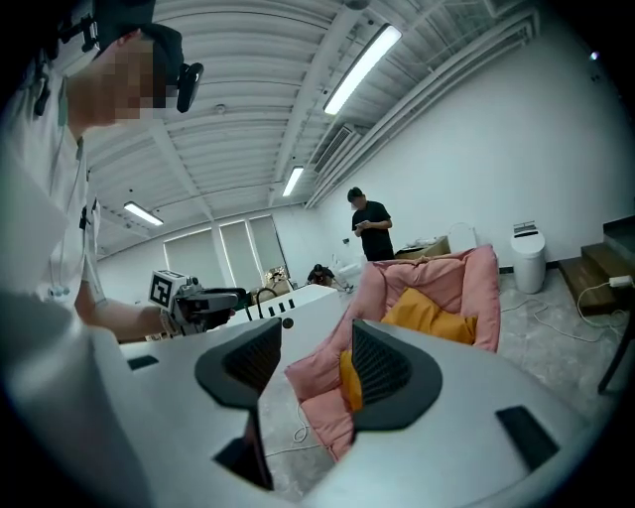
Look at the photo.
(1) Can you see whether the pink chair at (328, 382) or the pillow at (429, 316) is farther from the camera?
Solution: The pink chair.
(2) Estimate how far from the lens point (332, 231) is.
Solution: Roughly 4.65 meters.
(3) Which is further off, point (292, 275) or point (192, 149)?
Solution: Point (292, 275).
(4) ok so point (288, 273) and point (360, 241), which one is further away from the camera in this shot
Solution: Point (288, 273).
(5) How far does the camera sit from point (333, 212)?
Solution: Roughly 4.32 meters.
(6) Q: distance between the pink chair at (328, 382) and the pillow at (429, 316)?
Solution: Roughly 0.46 meters.
